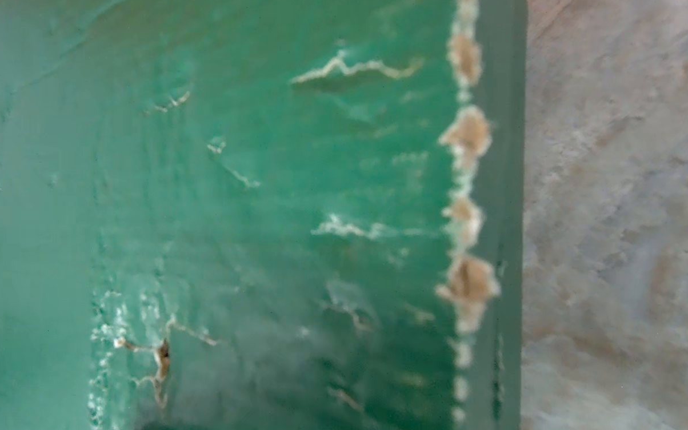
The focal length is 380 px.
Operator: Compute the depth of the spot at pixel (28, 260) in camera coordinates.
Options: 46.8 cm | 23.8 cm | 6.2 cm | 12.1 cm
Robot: 12.1 cm
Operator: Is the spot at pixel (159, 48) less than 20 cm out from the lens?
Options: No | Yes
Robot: Yes
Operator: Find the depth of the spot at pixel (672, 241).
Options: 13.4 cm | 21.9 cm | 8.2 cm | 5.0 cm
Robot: 13.4 cm
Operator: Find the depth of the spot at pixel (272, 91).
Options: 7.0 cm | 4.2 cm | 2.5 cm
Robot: 7.0 cm
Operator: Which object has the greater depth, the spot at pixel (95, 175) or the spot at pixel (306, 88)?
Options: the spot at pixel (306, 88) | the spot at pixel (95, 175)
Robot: the spot at pixel (95, 175)
